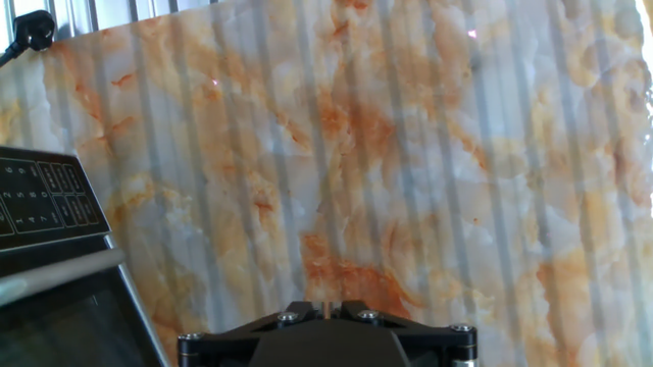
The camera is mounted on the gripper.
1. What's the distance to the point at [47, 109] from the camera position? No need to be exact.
roughly 0.45 m
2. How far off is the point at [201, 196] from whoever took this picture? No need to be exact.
roughly 0.45 m
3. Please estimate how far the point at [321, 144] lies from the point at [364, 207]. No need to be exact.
roughly 0.07 m
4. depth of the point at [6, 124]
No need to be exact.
roughly 0.45 m
